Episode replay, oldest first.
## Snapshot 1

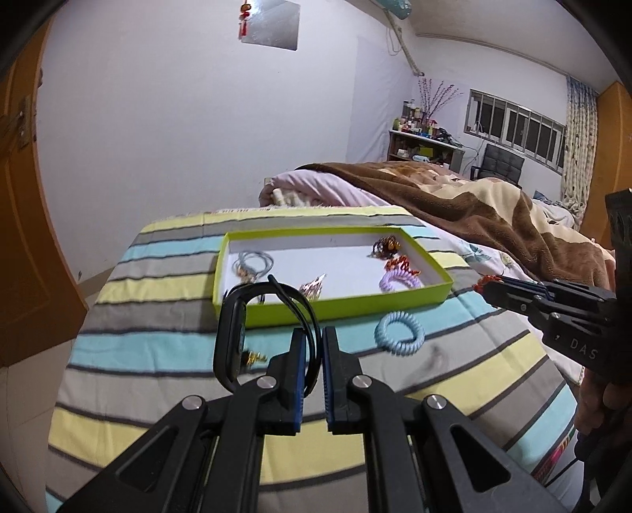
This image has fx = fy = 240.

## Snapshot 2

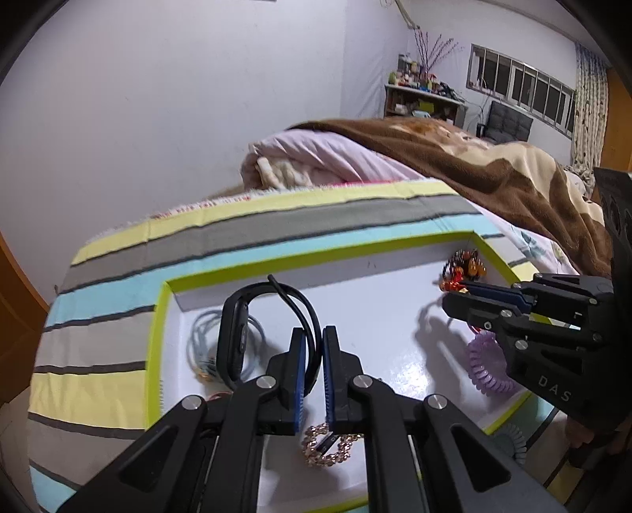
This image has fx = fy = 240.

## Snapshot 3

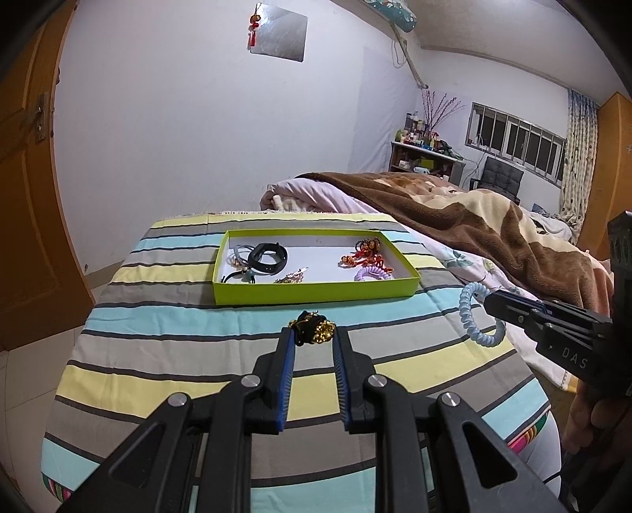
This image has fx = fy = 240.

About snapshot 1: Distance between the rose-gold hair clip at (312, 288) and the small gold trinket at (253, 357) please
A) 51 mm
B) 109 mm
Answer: B
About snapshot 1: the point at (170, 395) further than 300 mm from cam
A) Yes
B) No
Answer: B
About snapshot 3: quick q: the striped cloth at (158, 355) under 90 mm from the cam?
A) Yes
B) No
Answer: B
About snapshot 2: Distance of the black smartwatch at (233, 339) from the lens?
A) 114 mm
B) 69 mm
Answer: A
